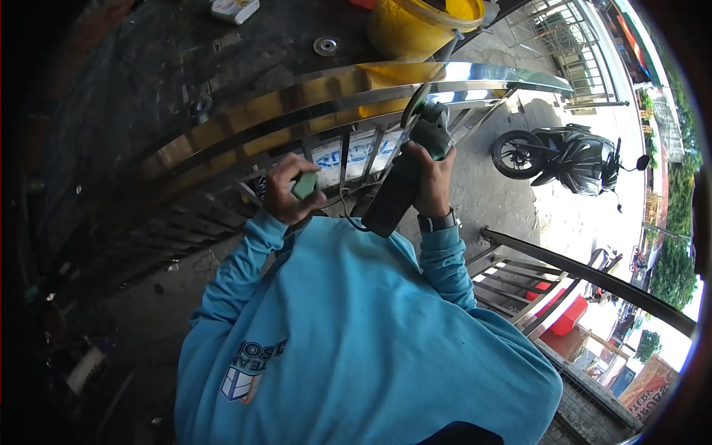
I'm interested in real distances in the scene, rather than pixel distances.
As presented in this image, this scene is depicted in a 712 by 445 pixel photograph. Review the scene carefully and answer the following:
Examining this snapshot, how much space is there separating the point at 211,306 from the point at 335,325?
0.219 metres

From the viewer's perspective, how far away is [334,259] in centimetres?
37.9

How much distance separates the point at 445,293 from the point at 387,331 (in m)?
0.191

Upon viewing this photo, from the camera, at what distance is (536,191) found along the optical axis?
1.855 m

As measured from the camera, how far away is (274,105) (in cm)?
229.4

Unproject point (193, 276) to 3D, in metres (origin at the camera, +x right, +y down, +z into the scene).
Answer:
(-1.198, 0.379, 1.287)

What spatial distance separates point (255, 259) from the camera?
34.9 centimetres

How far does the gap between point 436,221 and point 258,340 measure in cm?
31.4

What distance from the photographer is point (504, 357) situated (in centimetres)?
18.2

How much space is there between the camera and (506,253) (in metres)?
1.795

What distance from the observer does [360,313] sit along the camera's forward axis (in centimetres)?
26.1

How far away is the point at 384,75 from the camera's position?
594mm

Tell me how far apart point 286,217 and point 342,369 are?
0.801ft

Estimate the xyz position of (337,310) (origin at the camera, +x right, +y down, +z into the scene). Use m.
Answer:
(-0.027, 0.104, 0.258)

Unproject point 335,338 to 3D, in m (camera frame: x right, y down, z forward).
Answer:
(-0.026, 0.118, 0.215)

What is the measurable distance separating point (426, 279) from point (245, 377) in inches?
13.30

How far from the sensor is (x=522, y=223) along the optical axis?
1.866 m

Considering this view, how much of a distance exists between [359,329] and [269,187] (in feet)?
0.848
